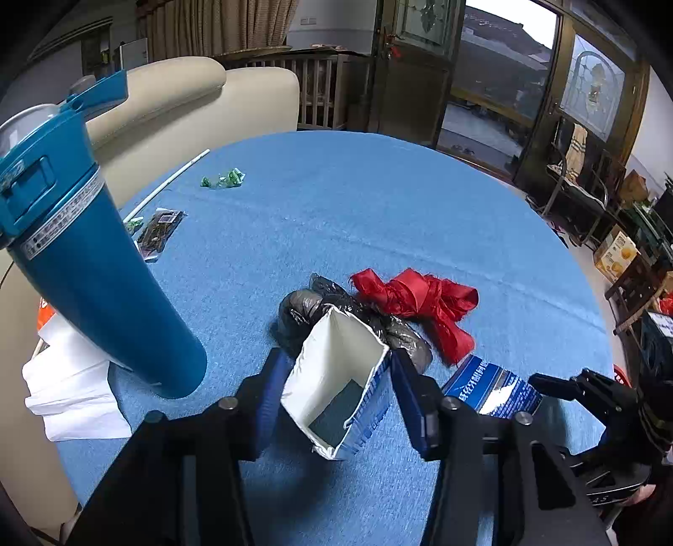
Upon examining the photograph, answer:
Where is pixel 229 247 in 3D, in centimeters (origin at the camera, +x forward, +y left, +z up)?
(29.1, 12.7, 5.0)

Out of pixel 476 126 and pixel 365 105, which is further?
pixel 476 126

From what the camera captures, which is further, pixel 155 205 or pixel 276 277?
pixel 155 205

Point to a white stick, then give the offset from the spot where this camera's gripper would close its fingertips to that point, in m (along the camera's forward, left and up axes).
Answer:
(163,185), offset (0.256, 0.326, 0.233)

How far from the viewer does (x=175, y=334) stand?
6.05 inches

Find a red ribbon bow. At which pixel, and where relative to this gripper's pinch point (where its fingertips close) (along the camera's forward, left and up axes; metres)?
(421, 297), offset (0.091, -0.076, 0.027)

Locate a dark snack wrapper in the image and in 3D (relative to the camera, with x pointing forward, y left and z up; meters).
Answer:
(162, 230), at (0.300, 0.242, 0.082)

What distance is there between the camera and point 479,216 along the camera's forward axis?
38.0cm

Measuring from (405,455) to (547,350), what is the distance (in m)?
0.22

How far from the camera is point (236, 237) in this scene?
0.30 meters

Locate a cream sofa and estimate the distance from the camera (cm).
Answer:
(202, 100), 44.2 cm

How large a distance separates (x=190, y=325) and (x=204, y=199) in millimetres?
231

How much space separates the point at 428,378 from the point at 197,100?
693mm

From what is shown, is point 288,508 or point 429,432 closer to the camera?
point 429,432

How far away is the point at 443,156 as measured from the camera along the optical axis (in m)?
0.53

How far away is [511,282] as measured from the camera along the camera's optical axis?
0.29 metres

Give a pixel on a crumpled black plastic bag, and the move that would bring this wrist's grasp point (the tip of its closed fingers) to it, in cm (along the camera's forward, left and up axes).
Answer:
[311,311], offset (6.2, 1.7, 1.8)

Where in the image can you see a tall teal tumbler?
[97, 268]

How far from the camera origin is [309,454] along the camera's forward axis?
0.539 ft

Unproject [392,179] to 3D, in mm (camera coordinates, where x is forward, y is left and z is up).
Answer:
(423, -101, 193)

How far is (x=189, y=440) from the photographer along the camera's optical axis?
0.06m

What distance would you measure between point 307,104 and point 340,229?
195.0cm

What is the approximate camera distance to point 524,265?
31.8cm
